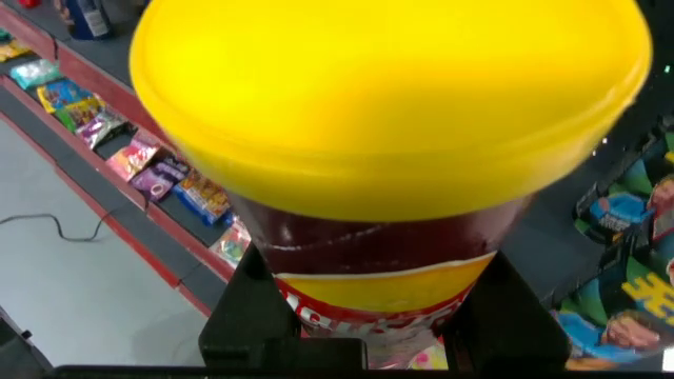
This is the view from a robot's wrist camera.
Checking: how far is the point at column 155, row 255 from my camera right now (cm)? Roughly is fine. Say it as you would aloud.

one hundred twenty-nine centimetres

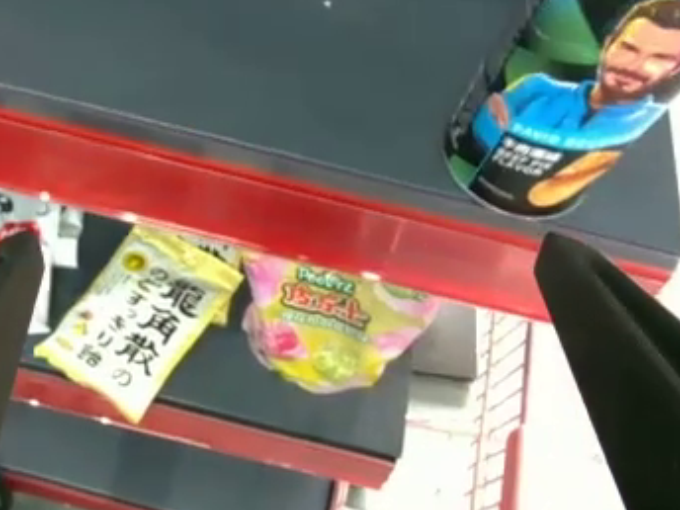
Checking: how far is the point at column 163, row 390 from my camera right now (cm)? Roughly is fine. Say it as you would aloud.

sixty-five centimetres

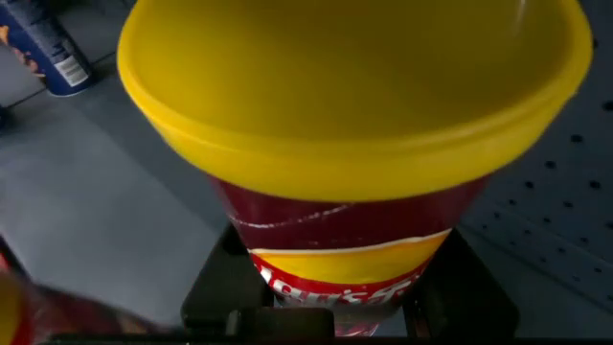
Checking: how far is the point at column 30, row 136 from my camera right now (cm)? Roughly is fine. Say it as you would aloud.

thirty-nine centimetres

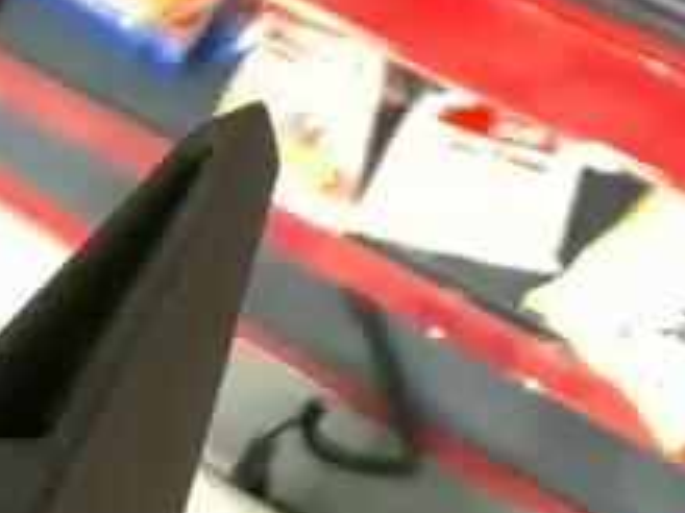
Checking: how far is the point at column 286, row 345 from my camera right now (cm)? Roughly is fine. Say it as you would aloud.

one hundred nineteen centimetres

